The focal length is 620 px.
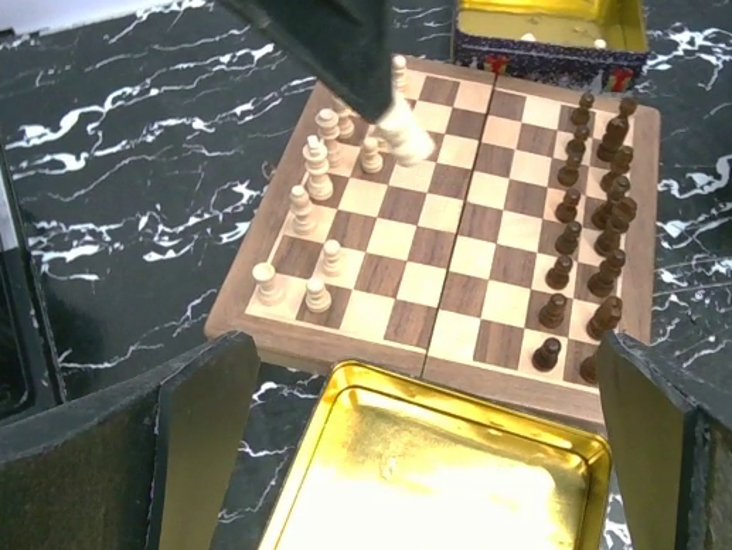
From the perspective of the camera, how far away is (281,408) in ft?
1.33

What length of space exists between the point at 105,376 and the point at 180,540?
340 millimetres

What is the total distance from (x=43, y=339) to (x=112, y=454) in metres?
0.39

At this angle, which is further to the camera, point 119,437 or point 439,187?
point 439,187

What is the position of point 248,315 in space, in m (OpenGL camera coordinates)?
(-0.074, -0.026, -0.414)

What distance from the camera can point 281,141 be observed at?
522mm

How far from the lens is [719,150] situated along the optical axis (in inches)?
19.72

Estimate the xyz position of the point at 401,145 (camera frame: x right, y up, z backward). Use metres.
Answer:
(0.014, 0.050, -0.236)

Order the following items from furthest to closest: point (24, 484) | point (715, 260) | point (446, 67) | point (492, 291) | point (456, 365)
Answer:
point (446, 67) > point (715, 260) > point (492, 291) > point (456, 365) > point (24, 484)

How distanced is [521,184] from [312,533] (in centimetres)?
28.1

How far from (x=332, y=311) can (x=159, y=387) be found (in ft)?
1.00

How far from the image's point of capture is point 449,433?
0.39m

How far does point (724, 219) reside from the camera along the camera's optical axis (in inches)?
18.27

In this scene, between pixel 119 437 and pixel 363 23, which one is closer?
pixel 119 437

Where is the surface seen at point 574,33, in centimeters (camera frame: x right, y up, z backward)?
(20.1, 23.3, -56.8)

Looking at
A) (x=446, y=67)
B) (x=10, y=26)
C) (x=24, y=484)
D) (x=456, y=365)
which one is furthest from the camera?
(x=10, y=26)

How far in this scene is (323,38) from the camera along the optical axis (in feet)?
0.65

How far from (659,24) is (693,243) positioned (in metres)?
0.27

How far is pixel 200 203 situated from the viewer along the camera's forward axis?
494 millimetres

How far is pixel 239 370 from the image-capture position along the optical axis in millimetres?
144

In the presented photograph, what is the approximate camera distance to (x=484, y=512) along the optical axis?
0.36 metres
